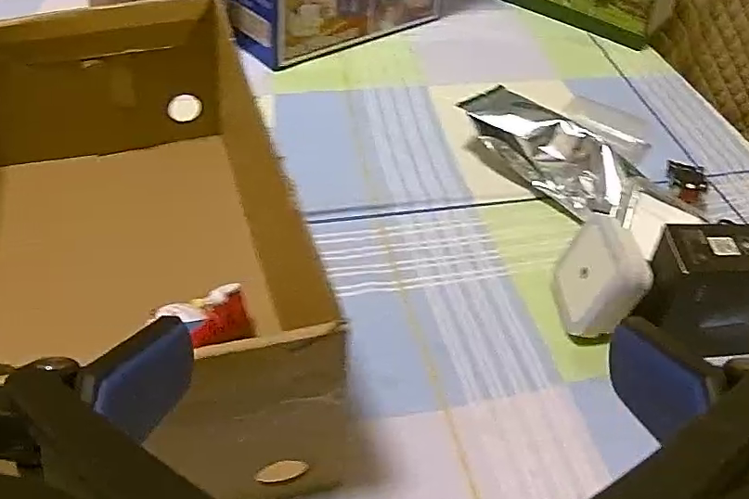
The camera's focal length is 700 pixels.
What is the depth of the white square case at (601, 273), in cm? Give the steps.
Physical span ≈ 7.2 cm
Endpoints: (562, 324), (632, 235)
Span in the image = √((632 - 562)² + (324 - 235)²) = 113 px
Distance = focal length · physical span / span in the image = 700 · 7.2 / 113 = 44.6 cm
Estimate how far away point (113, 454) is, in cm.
7.0
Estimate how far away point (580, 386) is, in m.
0.391
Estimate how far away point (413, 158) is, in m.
0.572
